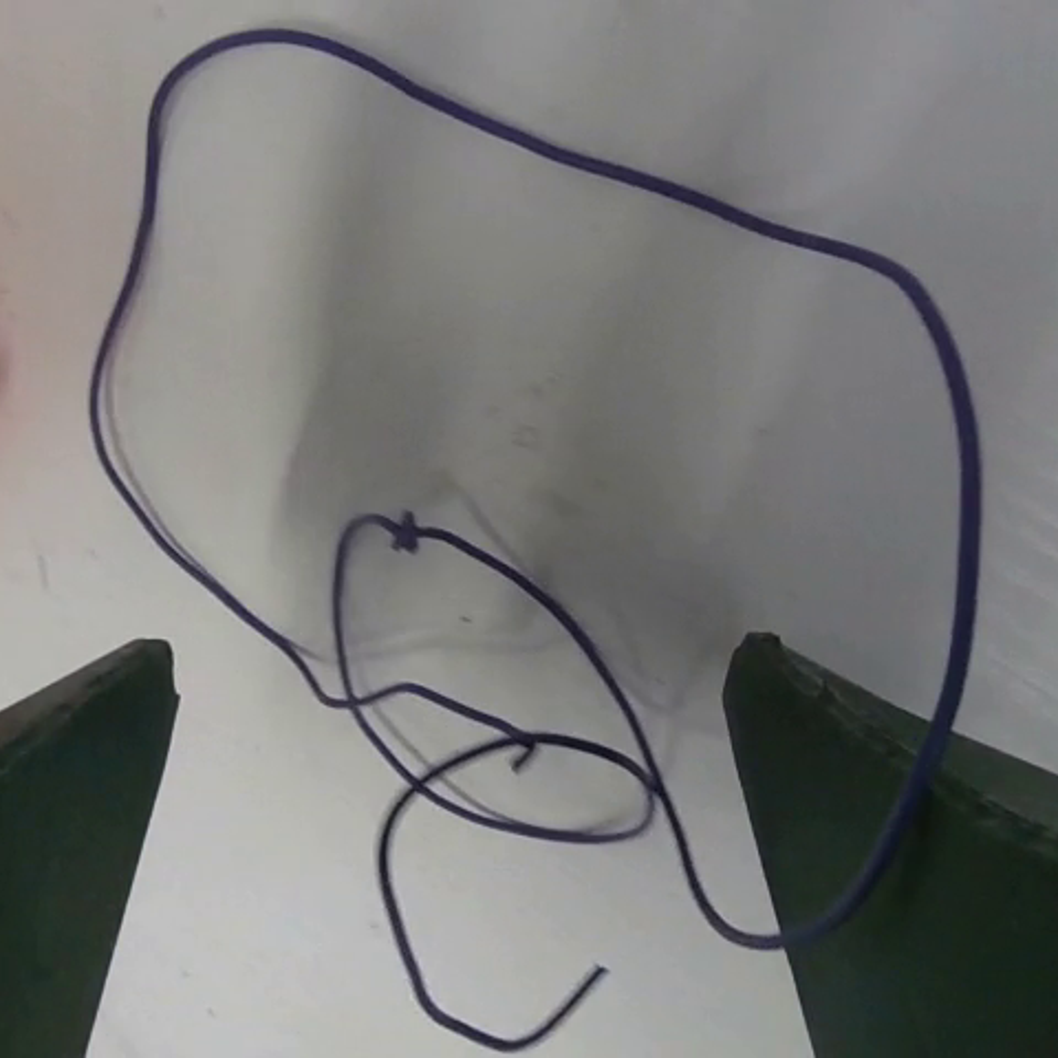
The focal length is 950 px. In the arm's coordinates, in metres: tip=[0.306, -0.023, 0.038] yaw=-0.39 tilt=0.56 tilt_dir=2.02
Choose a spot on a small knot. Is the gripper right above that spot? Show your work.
Small knot: at (408, 523)
Where the gripper would land: (507, 581)
Offset right in the picture ≈ -0.019 m
Offset up in the picture ≈ 0.007 m
Picture right, in the arm's axes = (cos(yaw), sin(yaw)) = (cos(-0.39), sin(-0.39)) = (0.925, -0.380)
Picture up, in the arm's axes = (-sin(yaw), cos(yaw)) = (0.380, 0.925)
Move = offset right × picture right + offset up × picture up = -0.019 × (0.925, -0.380) + 0.007 × (0.380, 0.925) = (-0.015, 0.014) m
Target = tip + move = (0.306, -0.023) + (-0.015, 0.014) = (0.291, -0.009) m
Length of the move = √((-0.015)² + 0.014²) = 0.021 m
Lined up (within 0.02 m)? 0.021 ≥ 0.02, so no
